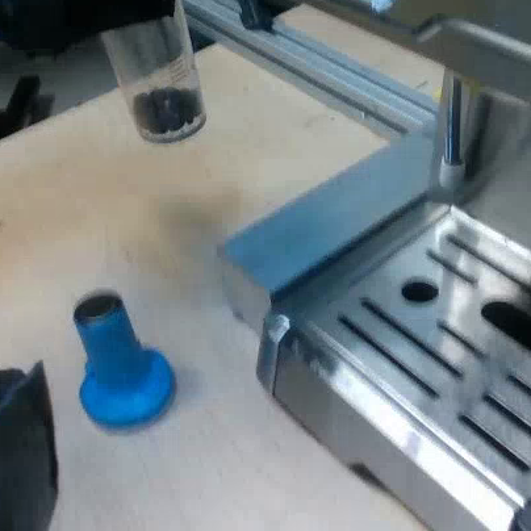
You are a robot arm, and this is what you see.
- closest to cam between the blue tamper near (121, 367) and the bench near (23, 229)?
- The blue tamper.
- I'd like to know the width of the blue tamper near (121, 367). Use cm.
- 4 cm.
